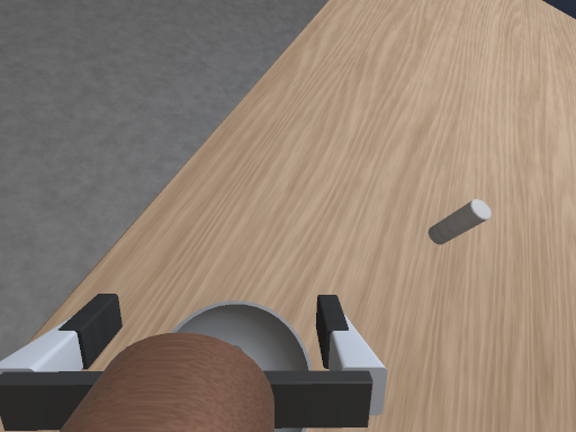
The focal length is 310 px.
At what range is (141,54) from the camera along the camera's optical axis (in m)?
1.710

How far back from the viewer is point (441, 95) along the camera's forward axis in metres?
0.571

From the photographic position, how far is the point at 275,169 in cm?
38.6

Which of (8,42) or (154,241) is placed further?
(8,42)

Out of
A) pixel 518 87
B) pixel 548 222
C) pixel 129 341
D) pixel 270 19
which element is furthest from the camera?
pixel 270 19

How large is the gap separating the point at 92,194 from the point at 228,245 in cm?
121.7

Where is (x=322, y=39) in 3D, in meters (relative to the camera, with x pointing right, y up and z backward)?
(0.062, 0.317, -0.550)

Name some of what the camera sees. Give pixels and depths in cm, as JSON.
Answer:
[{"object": "cylinder", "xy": [459, 222], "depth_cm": 35.6}]

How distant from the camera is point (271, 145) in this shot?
40.2 cm

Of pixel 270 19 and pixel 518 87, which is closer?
pixel 518 87

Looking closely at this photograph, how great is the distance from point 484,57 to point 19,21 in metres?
2.150

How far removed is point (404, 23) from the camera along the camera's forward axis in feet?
2.185

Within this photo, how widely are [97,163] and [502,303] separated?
1.501 metres

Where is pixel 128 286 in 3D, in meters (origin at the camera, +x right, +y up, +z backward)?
(-0.146, -0.064, -0.279)

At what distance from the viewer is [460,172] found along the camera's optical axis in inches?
18.91

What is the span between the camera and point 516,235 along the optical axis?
0.448 meters

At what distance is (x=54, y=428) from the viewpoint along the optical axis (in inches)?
4.22

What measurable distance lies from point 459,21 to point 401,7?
0.553ft
